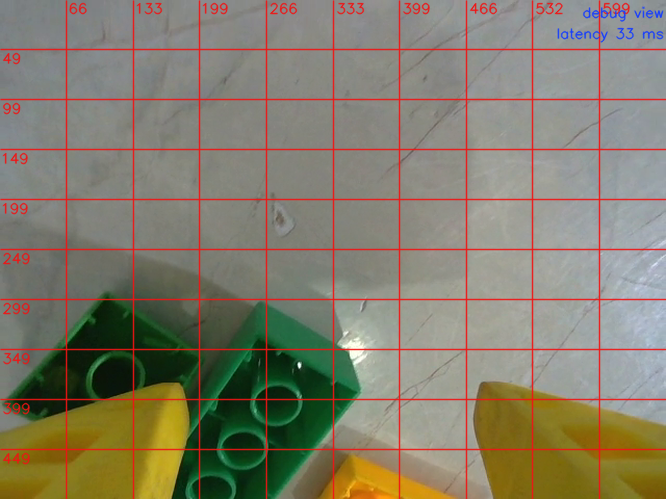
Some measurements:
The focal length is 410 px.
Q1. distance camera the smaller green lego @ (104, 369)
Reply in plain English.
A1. Maybe 10.2 cm.

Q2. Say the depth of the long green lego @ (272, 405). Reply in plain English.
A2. Looks like 10.7 cm.

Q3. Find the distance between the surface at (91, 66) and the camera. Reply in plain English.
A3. I'd say 9.7 cm.

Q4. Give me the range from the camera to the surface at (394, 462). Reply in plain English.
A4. That's 14.0 cm.

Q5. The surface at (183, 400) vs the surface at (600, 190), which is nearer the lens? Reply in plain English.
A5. The surface at (183, 400) is nearer the lens.

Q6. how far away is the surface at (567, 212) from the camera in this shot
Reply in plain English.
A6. Roughly 12.2 cm.

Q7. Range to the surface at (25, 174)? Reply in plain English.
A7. The camera is 10.2 cm from the surface at (25, 174).

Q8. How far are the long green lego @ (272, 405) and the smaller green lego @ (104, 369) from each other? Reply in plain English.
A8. I'd say 4.3 cm.

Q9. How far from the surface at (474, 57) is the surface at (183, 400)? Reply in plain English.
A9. They're about 11.1 cm apart.

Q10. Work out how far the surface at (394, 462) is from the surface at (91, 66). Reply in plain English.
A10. About 14.8 cm, straight-line.

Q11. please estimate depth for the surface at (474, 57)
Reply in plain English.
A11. Roughly 10.6 cm.

